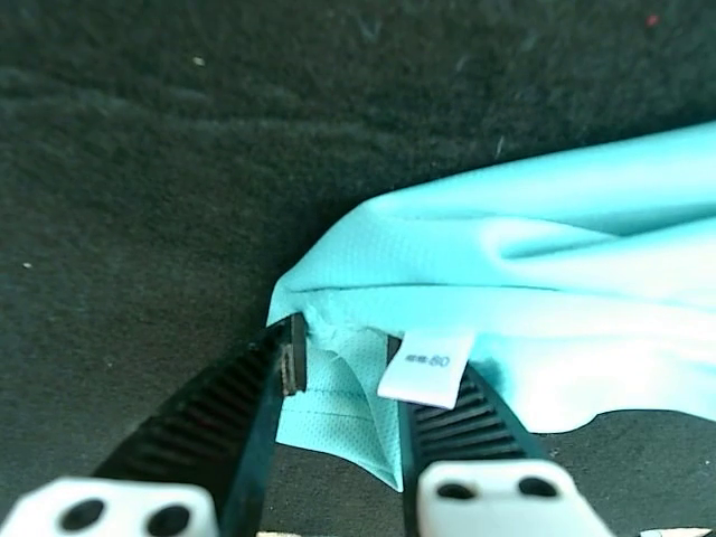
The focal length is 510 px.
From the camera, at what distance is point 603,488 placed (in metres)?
0.212

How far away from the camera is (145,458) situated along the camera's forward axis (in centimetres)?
8.4

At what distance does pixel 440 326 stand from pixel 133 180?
3.14 inches

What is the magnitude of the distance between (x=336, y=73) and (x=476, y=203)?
0.043 meters

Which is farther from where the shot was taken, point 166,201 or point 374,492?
point 374,492

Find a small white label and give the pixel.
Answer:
[425,367]

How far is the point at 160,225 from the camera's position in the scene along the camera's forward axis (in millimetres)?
129

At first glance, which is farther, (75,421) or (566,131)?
(75,421)

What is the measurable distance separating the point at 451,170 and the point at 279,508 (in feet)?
0.535

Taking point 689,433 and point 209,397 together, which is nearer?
point 209,397

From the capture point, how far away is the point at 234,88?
0.355 ft

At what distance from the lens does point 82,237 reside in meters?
0.133

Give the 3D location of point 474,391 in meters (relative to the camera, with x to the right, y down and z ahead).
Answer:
(0.025, 0.026, 0.100)

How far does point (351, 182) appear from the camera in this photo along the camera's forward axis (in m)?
0.121

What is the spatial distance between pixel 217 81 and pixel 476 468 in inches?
3.50

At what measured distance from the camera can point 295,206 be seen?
0.126 metres

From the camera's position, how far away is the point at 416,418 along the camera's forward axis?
3.78 inches

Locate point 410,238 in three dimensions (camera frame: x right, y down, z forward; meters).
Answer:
(0.015, -0.005, 0.115)
